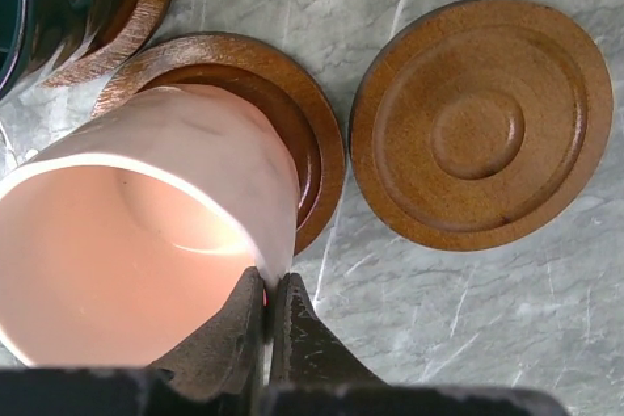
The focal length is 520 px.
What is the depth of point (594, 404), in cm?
30.3
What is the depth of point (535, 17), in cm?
19.3
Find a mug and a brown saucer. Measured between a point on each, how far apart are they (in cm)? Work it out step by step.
Mug: at (112, 243), depth ~ 19.3 cm
Brown saucer: at (479, 130), depth ~ 21.8 cm
Gap in the image plane ~ 15.4 cm
Depth gap = 21.8 - 19.3 = 2.5 cm
Total distance = sqrt(gap in the image plane**2 + depth gap**2) = sqrt(15.4**2 + 2.5**2) = 15.6 cm
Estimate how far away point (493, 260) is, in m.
0.255
